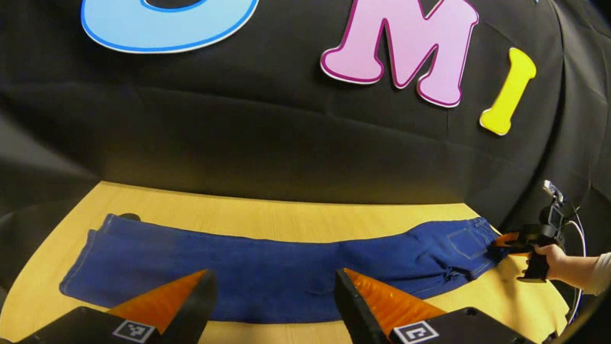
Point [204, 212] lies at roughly 47.8 centimeters from the camera.
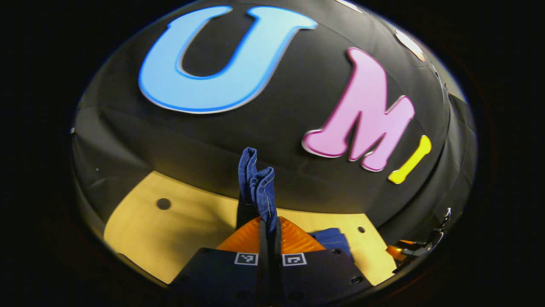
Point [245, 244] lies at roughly 7.8 centimeters from the camera.
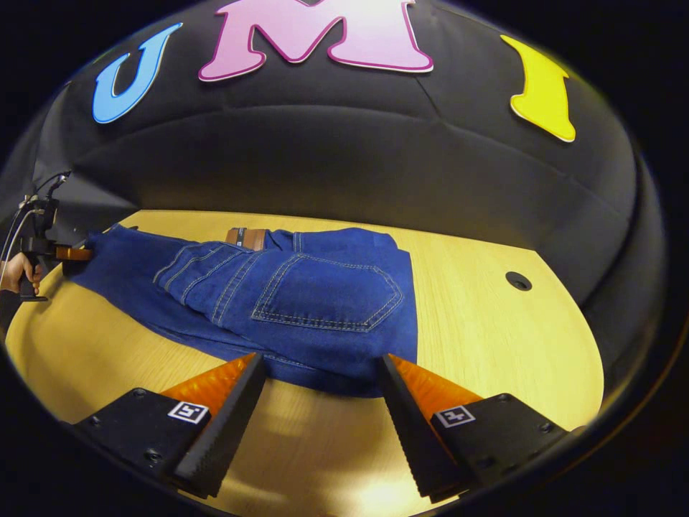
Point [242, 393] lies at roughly 8.6 centimeters from the camera.
